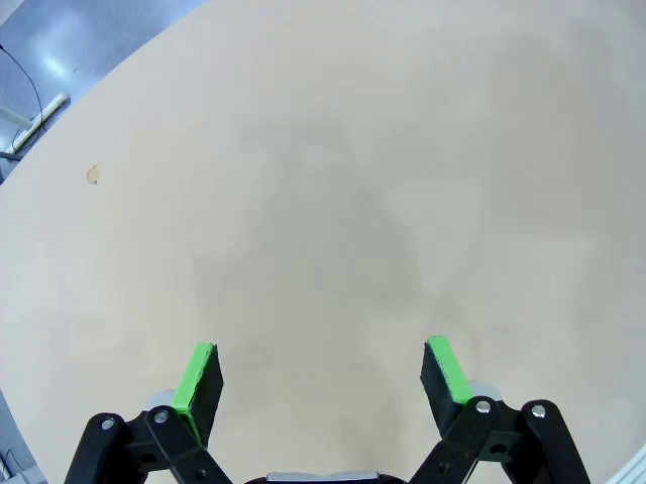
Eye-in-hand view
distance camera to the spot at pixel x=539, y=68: 26 centimetres
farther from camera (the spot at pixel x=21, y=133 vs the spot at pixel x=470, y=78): The spot at pixel x=21, y=133
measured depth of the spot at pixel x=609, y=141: 24 centimetres
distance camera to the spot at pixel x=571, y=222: 24 centimetres
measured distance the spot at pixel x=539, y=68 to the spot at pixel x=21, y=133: 208 centimetres
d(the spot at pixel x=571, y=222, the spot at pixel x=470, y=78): 14 centimetres
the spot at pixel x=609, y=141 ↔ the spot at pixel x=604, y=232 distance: 8 centimetres
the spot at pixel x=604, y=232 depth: 23 centimetres
